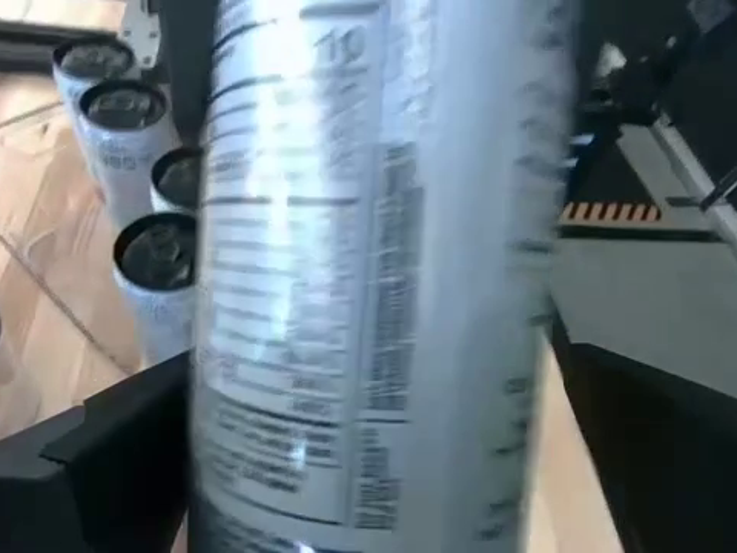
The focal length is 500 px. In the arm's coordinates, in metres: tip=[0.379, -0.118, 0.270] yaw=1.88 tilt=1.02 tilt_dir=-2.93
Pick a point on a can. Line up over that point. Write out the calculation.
Can: pixel (355, 277)
Going straight down, the gripper lands at: (403, 367)
Offset right in the image ≈ -0.018 m
Offset up in the image ≈ -0.015 m, after correcting for the viewing angle (in raw pixels, the point is above the landing spot)
Image right, in the arm's axes = (cos(yaw), sin(yaw)) = (cos(1.88), sin(1.88)) = (-0.304, 0.953)
Image up, in the arm's axes = (-sin(yaw), cos(yaw)) = (-0.953, -0.304)
Move = offset right × image right + offset up × image up = -0.018 × (-0.304, 0.953) + (-0.015) × (-0.953, -0.304) = (0.020, -0.013) m
Goal = tip + move = (0.379, -0.118) + (0.020, -0.013) = (0.399, -0.131) m
Length of the move = √(0.020² + (-0.013)²) = 0.024 m
Lined up to begin with (within 0.02 m)? 0.024 ≥ 0.02, so no
